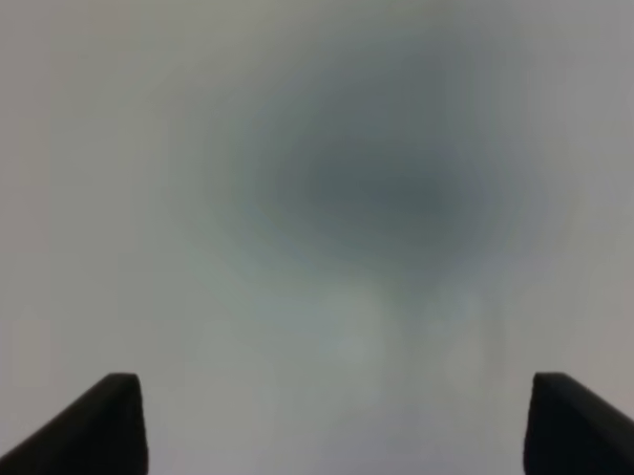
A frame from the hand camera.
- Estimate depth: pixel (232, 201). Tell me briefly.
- About 34.6 centimeters.
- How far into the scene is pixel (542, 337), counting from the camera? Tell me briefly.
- Close to 32.9 centimeters.
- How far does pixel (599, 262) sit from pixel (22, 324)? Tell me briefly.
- It's about 31.6 centimeters.
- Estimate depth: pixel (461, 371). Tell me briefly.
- Depth: 33.6 centimeters.
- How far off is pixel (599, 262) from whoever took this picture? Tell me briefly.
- Estimated at 32.3 centimeters.
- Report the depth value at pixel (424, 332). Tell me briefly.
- Around 33.7 centimeters.
